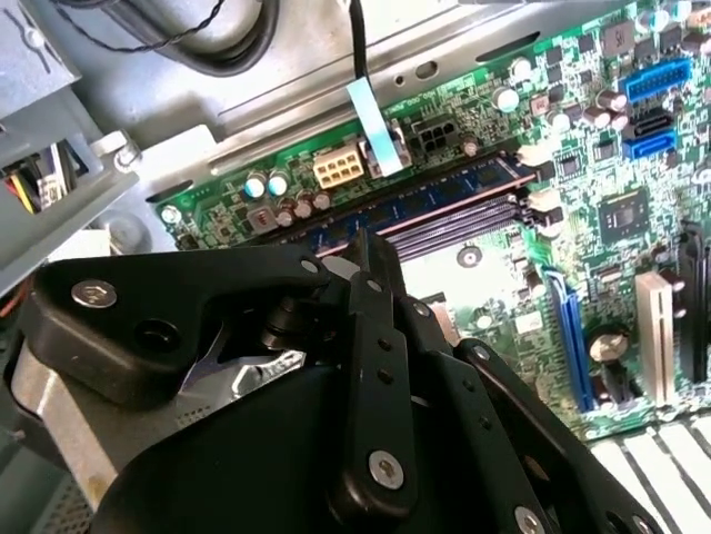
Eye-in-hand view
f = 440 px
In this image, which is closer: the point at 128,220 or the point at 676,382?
The point at 128,220.
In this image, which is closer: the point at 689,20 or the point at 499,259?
The point at 689,20.
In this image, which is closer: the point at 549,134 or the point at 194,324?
The point at 194,324.
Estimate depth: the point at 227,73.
0.173 metres.
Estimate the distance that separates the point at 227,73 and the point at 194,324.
0.132 metres.
